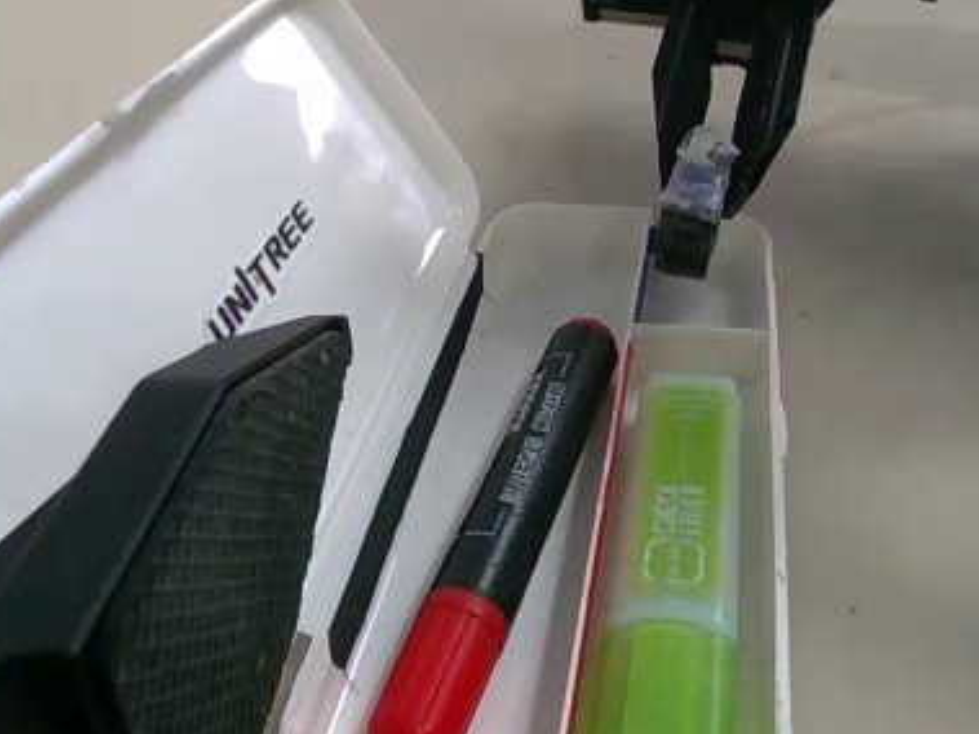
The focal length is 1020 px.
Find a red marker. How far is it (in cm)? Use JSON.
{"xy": [458, 634], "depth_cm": 20.3}
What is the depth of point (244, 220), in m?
0.233
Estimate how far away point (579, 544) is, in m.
0.233
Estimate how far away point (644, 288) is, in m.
0.310
